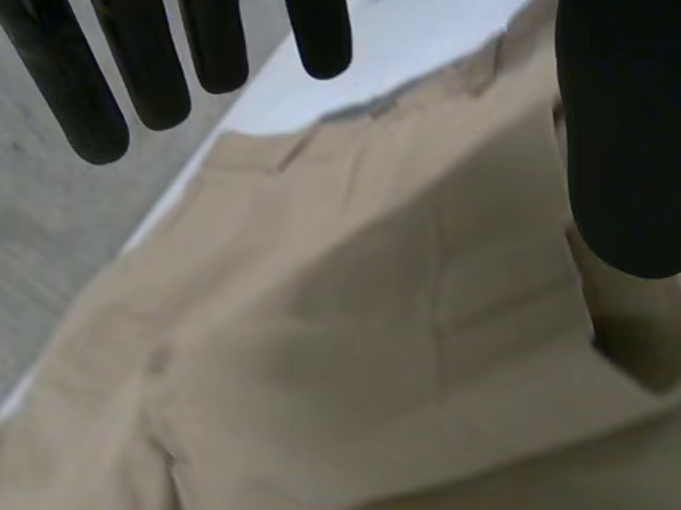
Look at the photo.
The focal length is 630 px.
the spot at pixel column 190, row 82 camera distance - 750 millimeters.
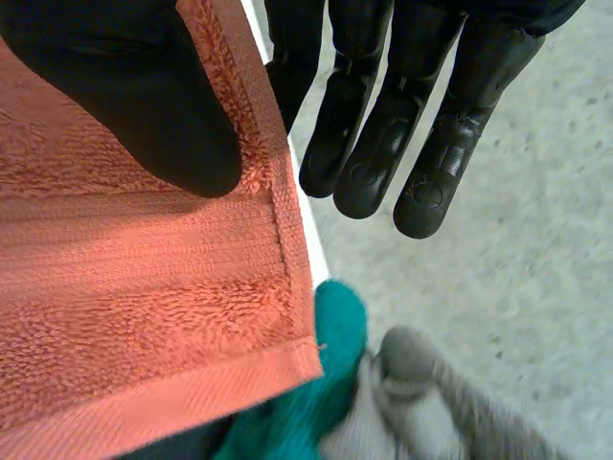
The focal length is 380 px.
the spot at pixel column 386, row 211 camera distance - 533 millimeters.
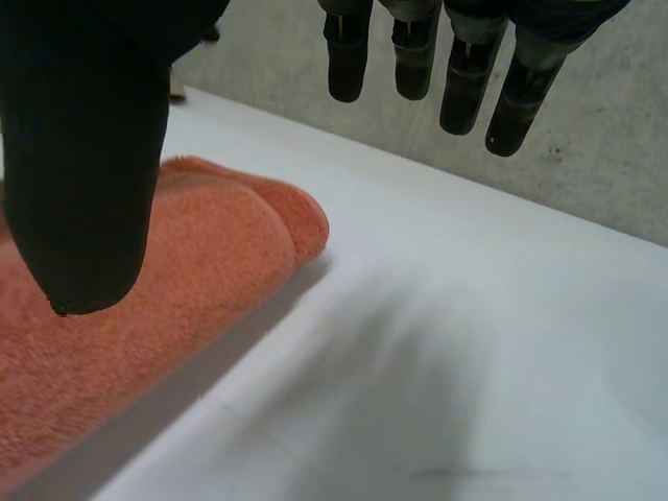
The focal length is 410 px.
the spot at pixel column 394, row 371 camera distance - 230 millimeters.
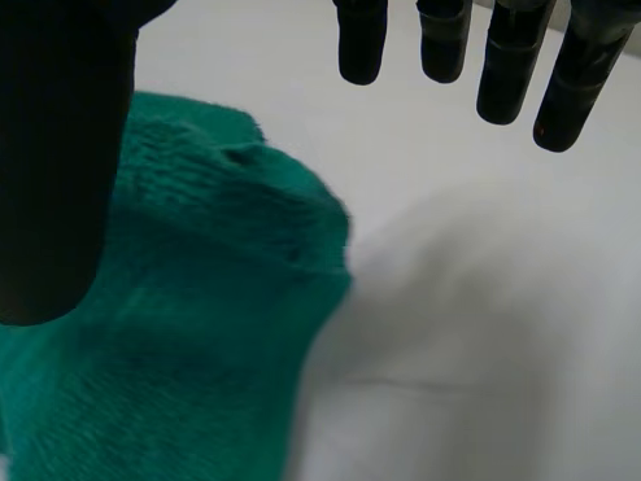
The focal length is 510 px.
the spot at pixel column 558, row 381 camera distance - 198 millimeters.
